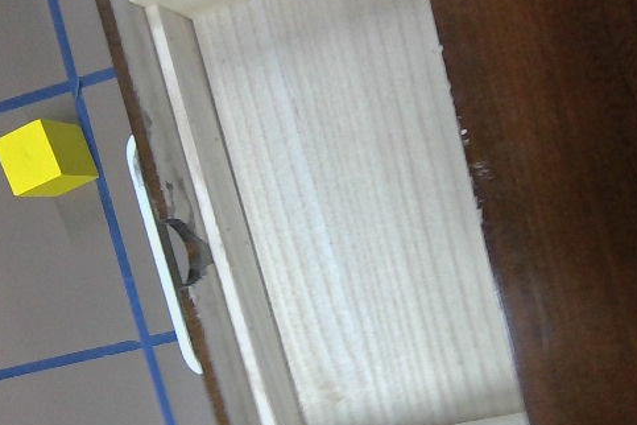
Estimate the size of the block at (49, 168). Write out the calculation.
Physical span ≈ 6.7 cm
Edges: (31, 122), (60, 194)
Span in pixels = √((60 − 31)² + (194 − 122)²) = 78 px
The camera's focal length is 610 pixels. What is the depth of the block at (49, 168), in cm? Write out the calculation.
Depth = focal length × physical span ÷ span in pixels = 610 × 6.7 ÷ 78 = 52.4 cm
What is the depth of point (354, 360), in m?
0.461
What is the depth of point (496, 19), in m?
0.304
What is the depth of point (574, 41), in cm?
29.9
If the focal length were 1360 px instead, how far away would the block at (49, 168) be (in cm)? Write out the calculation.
Depth = focal length × physical span ÷ span in pixels = 1360 × 6.7 ÷ 78 = 116.8 cm
